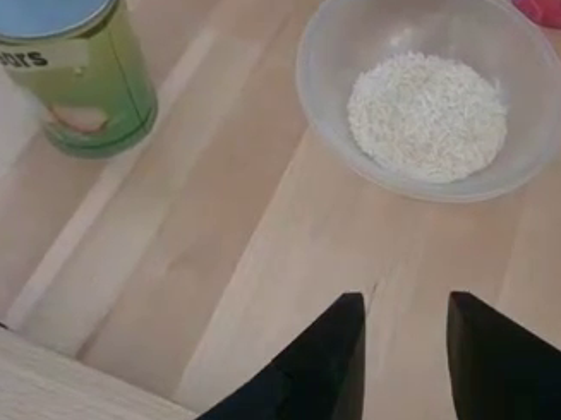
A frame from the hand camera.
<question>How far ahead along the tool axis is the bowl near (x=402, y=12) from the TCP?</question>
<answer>27.9 centimetres.</answer>
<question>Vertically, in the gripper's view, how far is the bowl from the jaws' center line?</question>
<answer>Up 5.7 centimetres.</answer>
